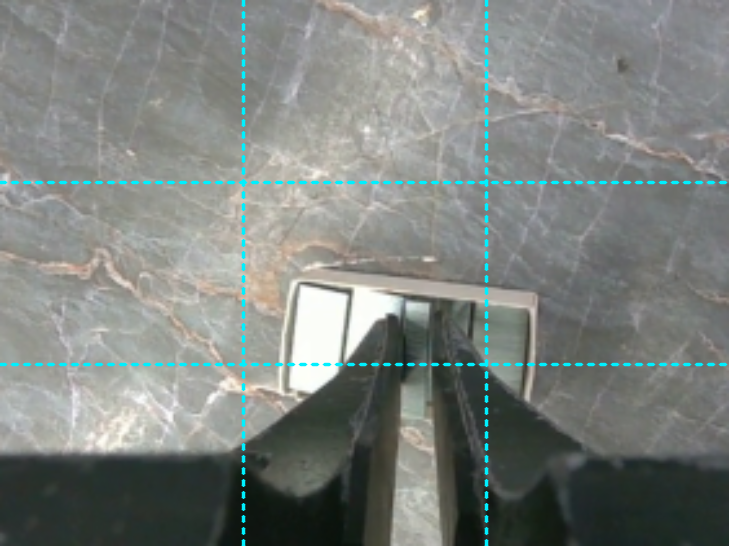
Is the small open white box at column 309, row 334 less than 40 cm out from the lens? yes
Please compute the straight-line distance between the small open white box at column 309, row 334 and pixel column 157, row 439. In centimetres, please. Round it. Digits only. 6
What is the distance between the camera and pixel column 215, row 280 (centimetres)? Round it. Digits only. 18
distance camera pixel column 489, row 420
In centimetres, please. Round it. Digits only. 9
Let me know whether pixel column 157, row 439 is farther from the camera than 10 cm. yes
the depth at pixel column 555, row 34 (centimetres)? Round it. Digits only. 15
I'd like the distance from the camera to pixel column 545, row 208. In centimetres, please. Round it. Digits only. 15
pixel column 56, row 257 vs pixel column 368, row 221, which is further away pixel column 56, row 257
